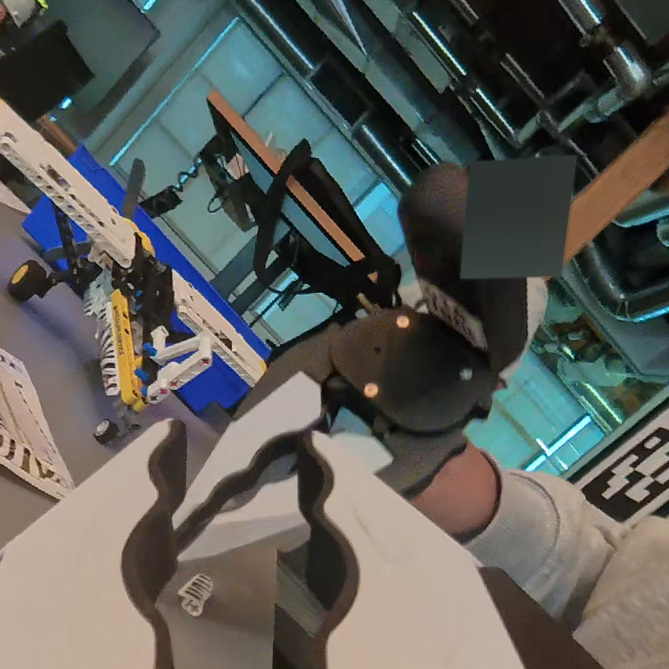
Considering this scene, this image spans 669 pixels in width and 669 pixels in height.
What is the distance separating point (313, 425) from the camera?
286mm

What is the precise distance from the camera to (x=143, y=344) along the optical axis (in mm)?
418

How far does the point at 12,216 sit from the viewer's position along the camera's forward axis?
2.421 ft

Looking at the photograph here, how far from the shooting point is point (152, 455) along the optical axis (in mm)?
115

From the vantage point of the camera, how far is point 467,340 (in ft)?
1.009

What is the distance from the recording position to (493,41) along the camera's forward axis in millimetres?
4655

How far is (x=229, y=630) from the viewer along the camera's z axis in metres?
0.306

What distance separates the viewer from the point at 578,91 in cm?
435.2
